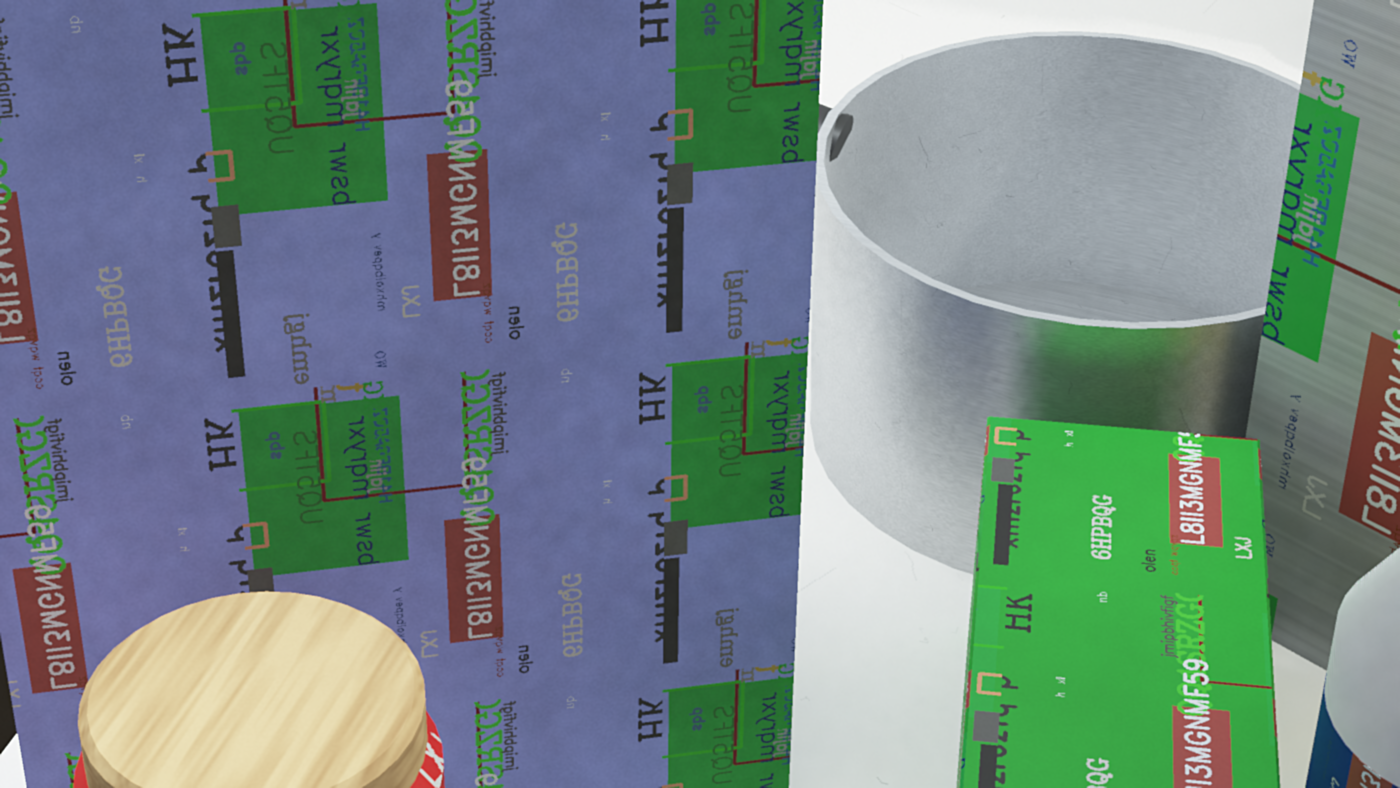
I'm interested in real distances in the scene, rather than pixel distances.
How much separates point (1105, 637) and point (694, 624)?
102 millimetres

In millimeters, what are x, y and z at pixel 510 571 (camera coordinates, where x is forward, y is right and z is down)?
(686, -46, 43)

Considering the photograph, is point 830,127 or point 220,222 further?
point 830,127

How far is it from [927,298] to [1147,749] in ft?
0.563

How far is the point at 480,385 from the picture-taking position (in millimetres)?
653

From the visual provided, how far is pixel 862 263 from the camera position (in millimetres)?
799

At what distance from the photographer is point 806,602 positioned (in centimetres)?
81.5

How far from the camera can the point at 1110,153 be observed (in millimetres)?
920

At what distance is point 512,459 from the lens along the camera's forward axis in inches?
26.26

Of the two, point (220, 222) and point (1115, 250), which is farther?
point (1115, 250)

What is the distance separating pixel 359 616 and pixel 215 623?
29mm

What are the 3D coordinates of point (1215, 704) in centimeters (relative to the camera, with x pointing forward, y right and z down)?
(66.8, 12.2, 7.3)

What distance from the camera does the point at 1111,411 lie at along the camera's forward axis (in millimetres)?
779

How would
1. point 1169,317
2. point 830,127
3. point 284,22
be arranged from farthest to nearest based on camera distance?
point 1169,317, point 830,127, point 284,22

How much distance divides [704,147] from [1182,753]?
0.178m

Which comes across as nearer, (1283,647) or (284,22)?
(284,22)

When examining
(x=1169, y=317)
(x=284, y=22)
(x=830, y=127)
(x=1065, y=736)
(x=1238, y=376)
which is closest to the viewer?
(x=284, y=22)

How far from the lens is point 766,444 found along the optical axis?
0.680 metres

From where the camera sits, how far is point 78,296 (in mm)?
618

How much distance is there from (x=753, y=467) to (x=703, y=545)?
0.083ft

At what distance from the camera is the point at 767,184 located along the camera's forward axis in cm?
63.8

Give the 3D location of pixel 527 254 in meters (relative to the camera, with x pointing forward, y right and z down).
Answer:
(0.635, -0.039, -0.031)

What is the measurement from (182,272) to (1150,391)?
0.284 metres
